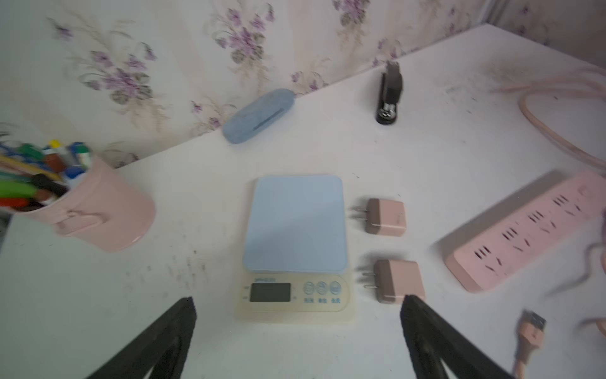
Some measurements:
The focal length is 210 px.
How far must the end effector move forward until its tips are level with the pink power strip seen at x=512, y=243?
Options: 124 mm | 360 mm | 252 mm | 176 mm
124 mm
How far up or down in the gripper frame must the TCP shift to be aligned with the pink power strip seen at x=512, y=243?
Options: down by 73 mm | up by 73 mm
down by 73 mm
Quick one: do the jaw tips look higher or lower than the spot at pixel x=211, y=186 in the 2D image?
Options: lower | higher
lower
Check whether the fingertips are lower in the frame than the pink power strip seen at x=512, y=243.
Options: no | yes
yes
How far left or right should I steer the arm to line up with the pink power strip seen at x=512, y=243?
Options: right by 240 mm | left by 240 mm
right by 240 mm
